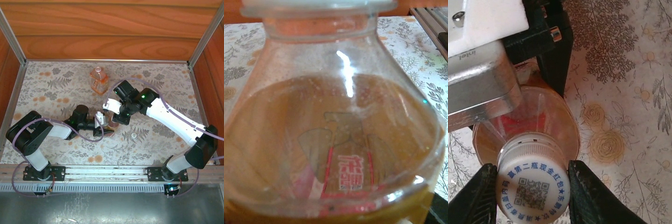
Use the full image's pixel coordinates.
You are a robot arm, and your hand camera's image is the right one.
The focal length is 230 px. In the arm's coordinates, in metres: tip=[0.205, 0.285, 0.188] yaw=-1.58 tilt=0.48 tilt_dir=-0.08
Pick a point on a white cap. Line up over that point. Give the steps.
White cap: at (529, 192)
Spot straight below the gripper: (531, 173)
Offset right in the image ≈ -0.002 m
Offset up in the image ≈ -0.006 m
Image right, in the arm's axes = (cos(yaw), sin(yaw)) = (cos(-1.58), sin(-1.58)) = (-0.009, -1.000)
Image up, in the arm's axes = (-sin(yaw), cos(yaw)) = (1.000, -0.009)
Move = offset right × image right + offset up × image up = -0.002 × (-0.009, -1.000) + (-0.006) × (1.000, -0.009) = (-0.006, 0.002) m
Target = tip + move = (0.205, 0.285) + (-0.006, 0.002) = (0.199, 0.287) m
Distance to move = √((-0.006)² + 0.002²) = 0.006 m
Lined up before the move (within 0.02 m)? 0.006 < 0.02, so yes
